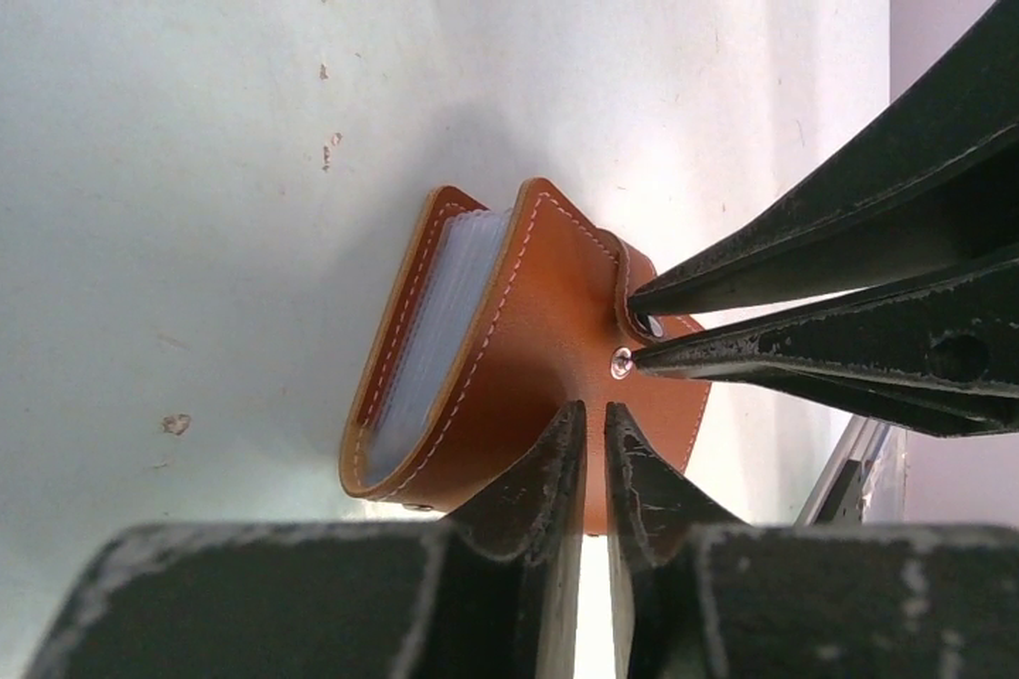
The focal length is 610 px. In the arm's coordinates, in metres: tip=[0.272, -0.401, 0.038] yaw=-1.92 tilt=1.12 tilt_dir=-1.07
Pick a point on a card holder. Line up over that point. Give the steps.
Card holder: at (552, 335)
Spot straight below the gripper: (503, 397)
Gap right in the image ≈ -0.013 m, after correcting for the viewing angle (in raw pixels, the point is right of the landing spot)
Gap up in the image ≈ 0.021 m
Image right, in the arm's axes = (cos(yaw), sin(yaw)) = (cos(-1.92), sin(-1.92)) = (-0.342, -0.940)
Image up, in the arm's axes = (-sin(yaw), cos(yaw)) = (0.940, -0.342)
Move = gap right * image right + gap up * image up = -0.013 * (-0.342, -0.940) + 0.021 * (0.940, -0.342) = (0.024, 0.005) m
Target = tip + move = (0.272, -0.401) + (0.024, 0.005) = (0.296, -0.396) m
Distance to move = sqrt(0.024^2 + 0.005^2) = 0.025 m
Lined up to begin with (within 0.02 m)? 0.025 >= 0.02, so no
